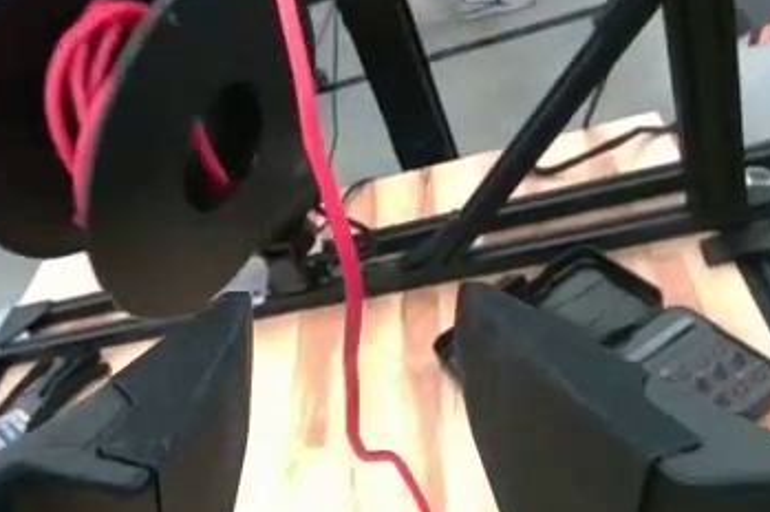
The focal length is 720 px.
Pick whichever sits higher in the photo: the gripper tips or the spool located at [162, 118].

the spool located at [162, 118]

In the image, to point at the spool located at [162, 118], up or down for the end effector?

up

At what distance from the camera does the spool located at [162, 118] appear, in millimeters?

113 mm

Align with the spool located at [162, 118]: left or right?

left

